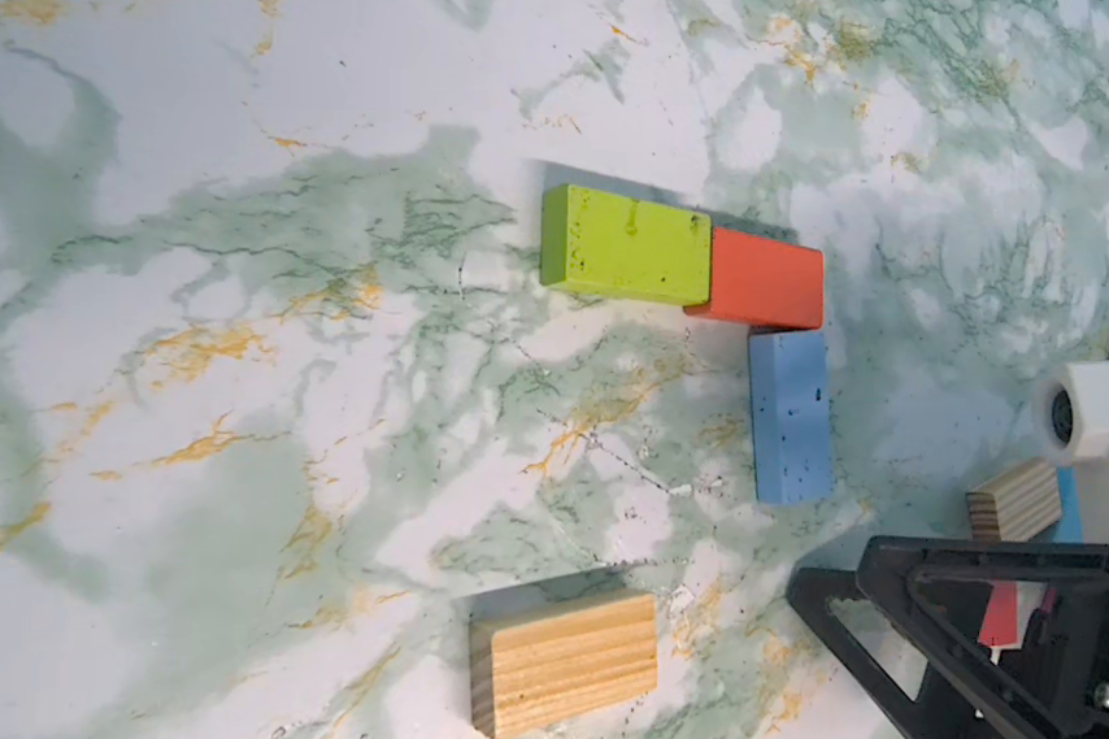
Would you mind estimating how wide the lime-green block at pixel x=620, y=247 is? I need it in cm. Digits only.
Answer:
3.1
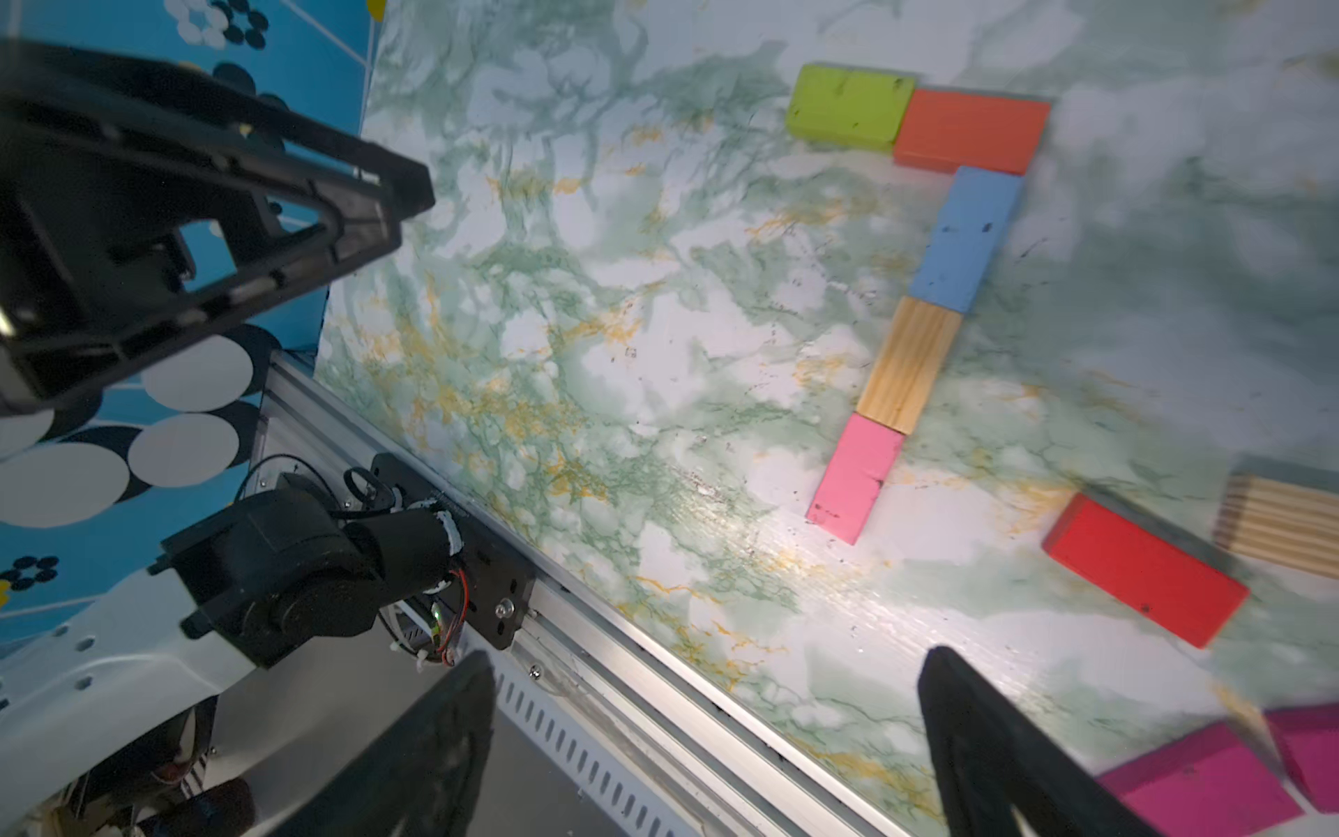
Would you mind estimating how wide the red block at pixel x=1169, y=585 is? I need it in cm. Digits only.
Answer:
2.9
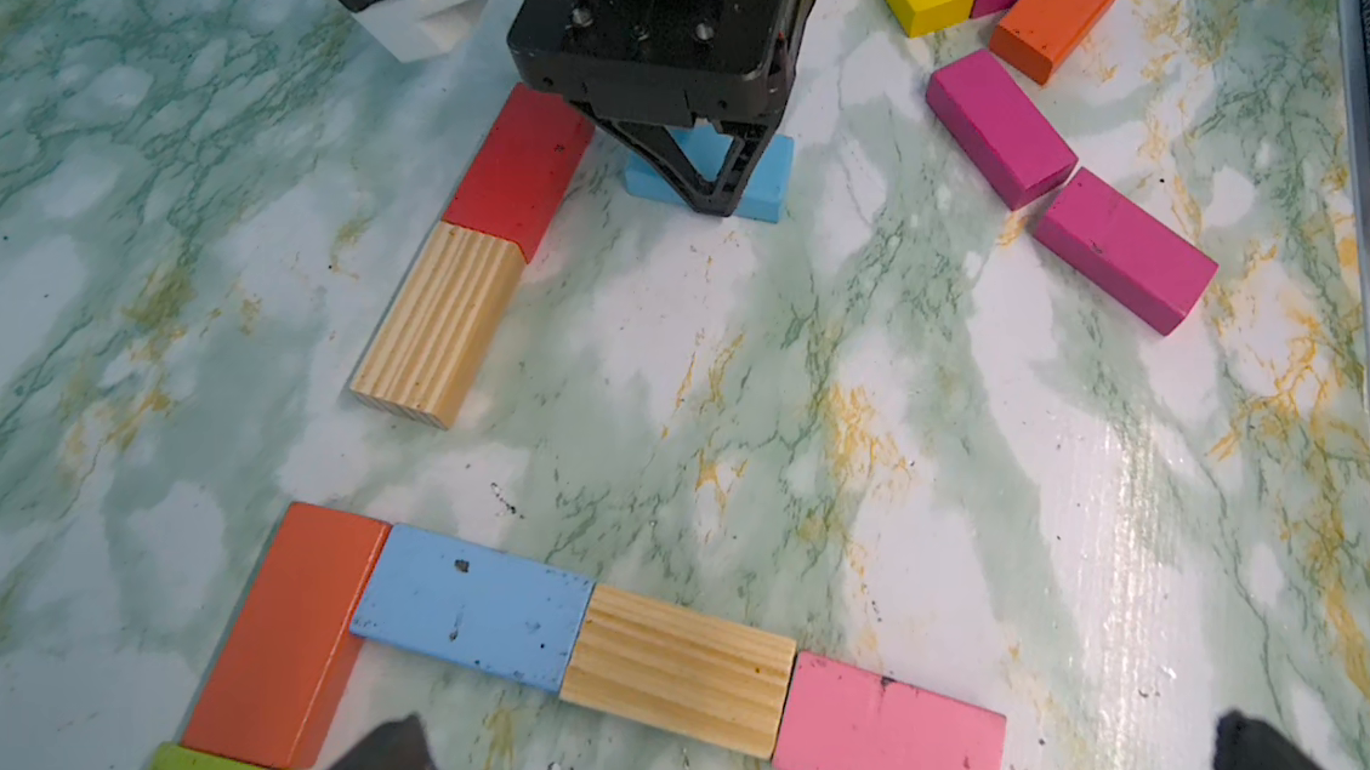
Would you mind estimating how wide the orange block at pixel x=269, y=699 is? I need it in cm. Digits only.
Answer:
3.3
